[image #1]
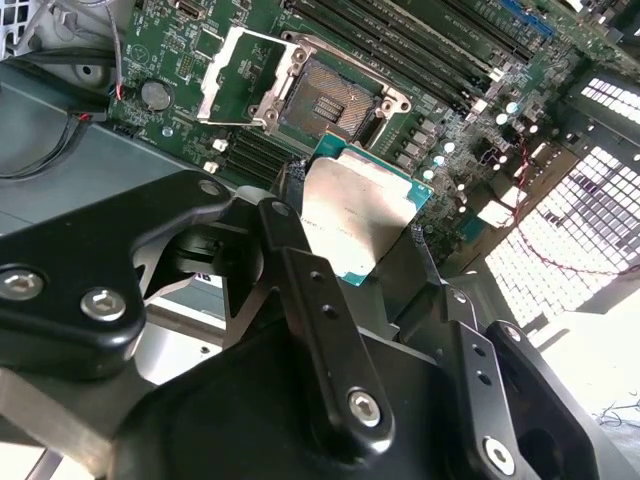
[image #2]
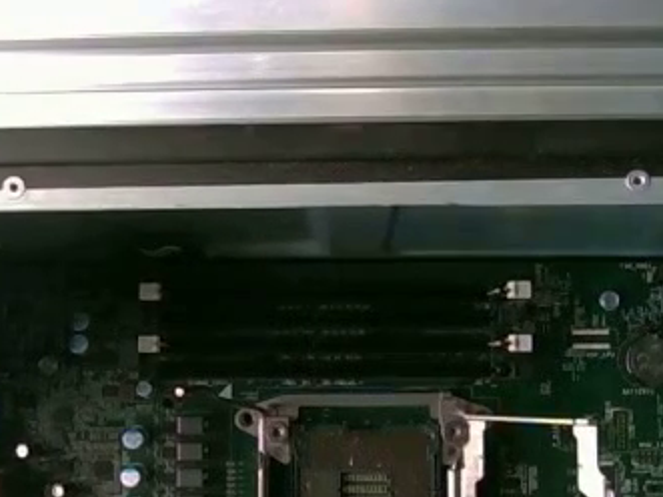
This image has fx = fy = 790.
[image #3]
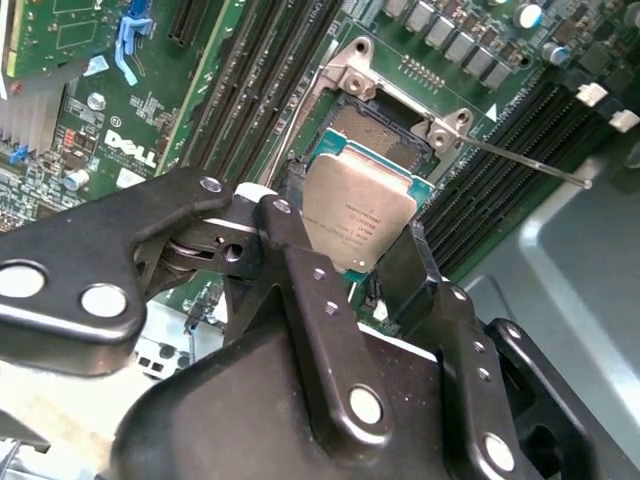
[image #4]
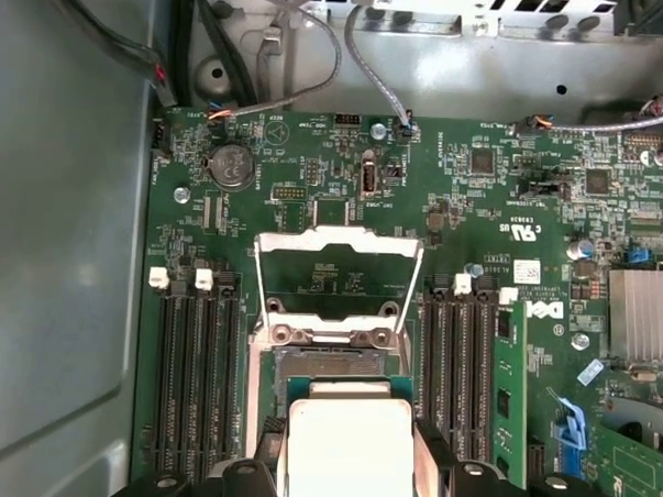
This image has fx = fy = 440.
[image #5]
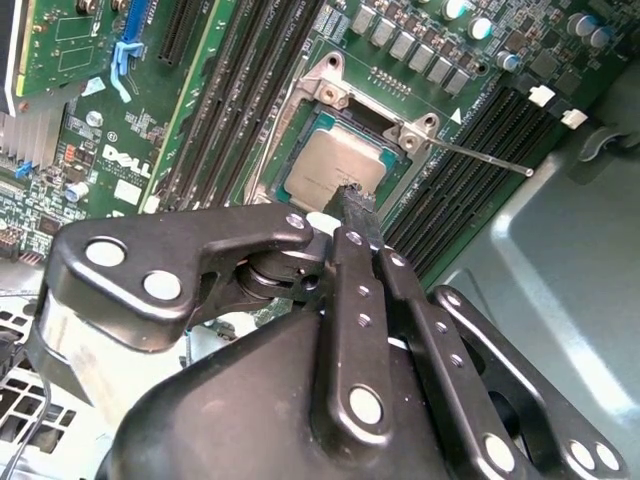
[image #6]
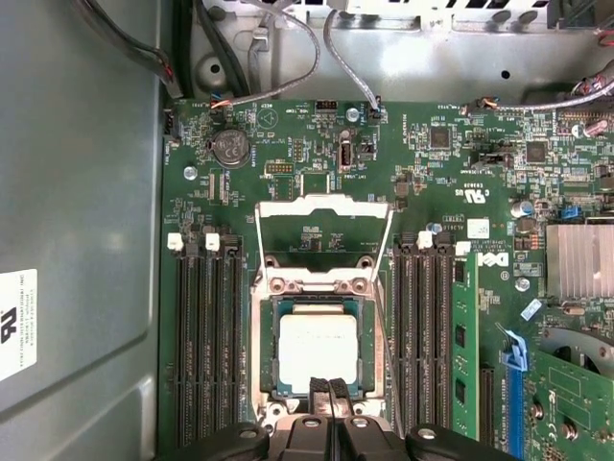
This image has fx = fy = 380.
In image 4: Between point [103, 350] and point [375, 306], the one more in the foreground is point [103, 350].
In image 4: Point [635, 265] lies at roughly 0.214 m from the camera.
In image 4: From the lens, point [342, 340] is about 0.201 m away.
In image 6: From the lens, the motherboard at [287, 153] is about 0.223 m away.
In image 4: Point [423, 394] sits 0.203 m from the camera.
